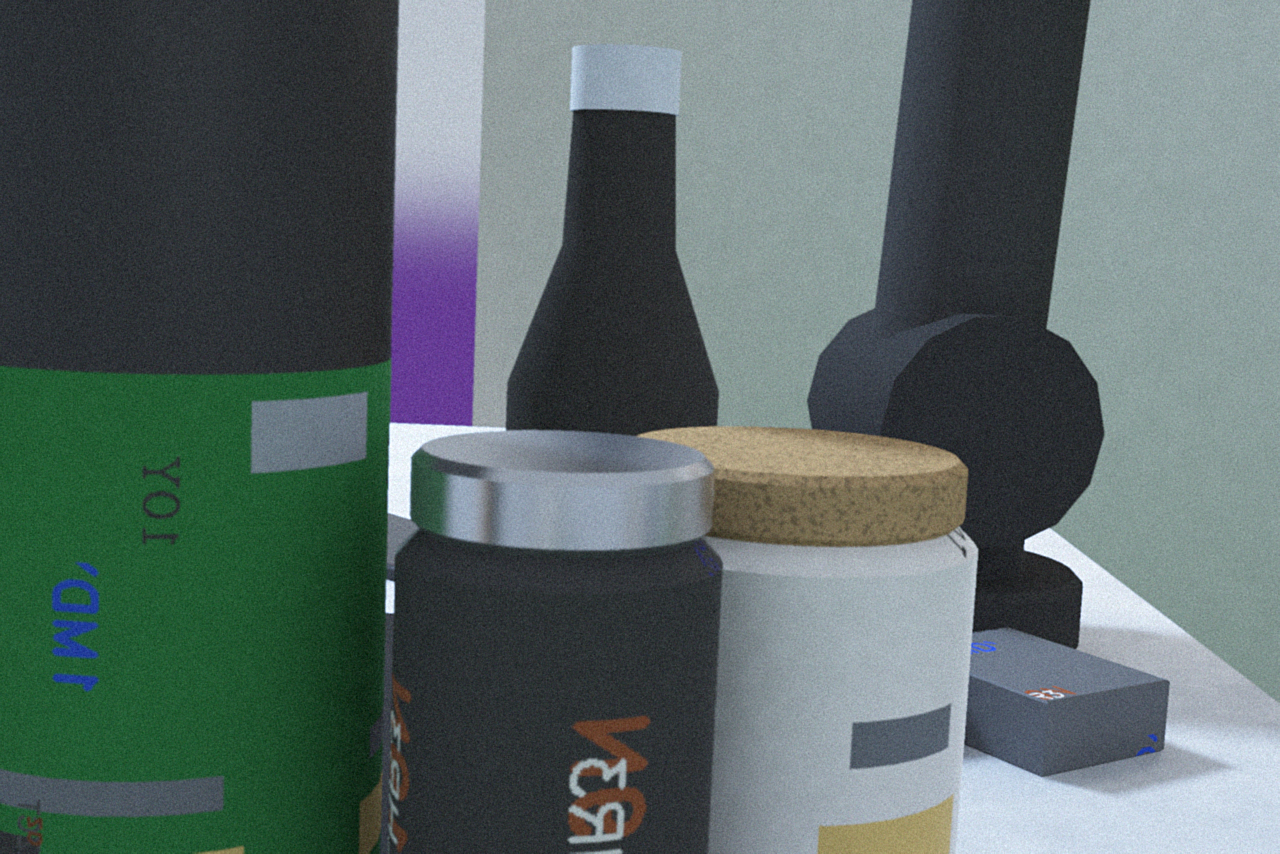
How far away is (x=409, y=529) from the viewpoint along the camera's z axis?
88.5 cm

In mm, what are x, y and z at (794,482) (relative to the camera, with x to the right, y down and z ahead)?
(32, 11, 324)

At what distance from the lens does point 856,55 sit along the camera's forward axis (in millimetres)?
4298

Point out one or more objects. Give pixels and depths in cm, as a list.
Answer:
- box [1058, 705]: 54.9 cm

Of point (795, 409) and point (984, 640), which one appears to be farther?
point (795, 409)

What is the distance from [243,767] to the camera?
292mm

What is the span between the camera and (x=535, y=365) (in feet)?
1.412

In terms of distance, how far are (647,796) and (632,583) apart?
0.128ft

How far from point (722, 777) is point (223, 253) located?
14.7cm

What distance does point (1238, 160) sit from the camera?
3.445 meters

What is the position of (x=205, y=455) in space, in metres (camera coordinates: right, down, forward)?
(-0.077, 0.005, 0.281)

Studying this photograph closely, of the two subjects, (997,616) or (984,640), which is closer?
(984,640)

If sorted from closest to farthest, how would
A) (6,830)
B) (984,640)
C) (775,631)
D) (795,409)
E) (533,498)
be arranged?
(533,498), (6,830), (775,631), (984,640), (795,409)

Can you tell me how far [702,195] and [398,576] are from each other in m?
4.590

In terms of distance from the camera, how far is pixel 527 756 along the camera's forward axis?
0.273m

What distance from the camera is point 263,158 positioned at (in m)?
0.279

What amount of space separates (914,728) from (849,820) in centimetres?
2.4

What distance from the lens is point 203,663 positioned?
0.286m
